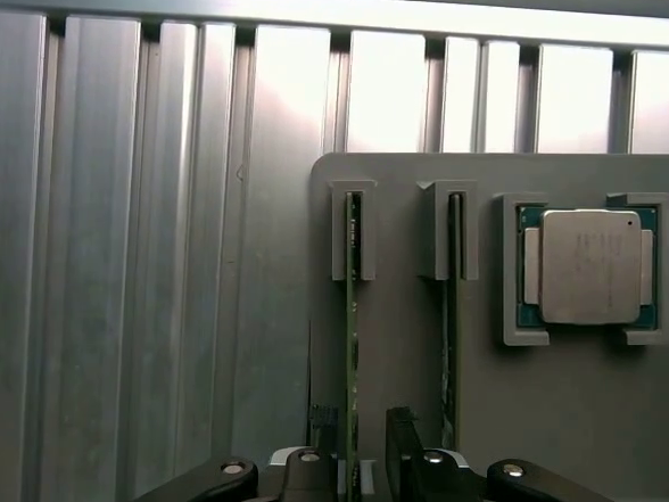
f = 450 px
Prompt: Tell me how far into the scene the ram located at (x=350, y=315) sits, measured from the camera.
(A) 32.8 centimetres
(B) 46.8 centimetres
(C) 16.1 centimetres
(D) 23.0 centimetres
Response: (C) 16.1 centimetres

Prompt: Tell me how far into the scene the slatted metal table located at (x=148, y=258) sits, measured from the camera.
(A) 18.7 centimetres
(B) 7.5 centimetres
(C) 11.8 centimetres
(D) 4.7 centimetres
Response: (A) 18.7 centimetres

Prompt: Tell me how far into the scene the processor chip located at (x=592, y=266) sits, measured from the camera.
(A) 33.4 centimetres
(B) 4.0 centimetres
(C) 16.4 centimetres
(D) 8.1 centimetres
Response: (C) 16.4 centimetres

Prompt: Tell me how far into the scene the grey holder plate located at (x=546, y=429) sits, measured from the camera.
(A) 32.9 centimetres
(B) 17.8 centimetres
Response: (B) 17.8 centimetres

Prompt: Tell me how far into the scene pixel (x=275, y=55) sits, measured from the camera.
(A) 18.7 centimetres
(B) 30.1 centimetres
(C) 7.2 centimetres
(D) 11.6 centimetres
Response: (A) 18.7 centimetres

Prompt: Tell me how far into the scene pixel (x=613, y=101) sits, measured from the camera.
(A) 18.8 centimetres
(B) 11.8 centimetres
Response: (A) 18.8 centimetres

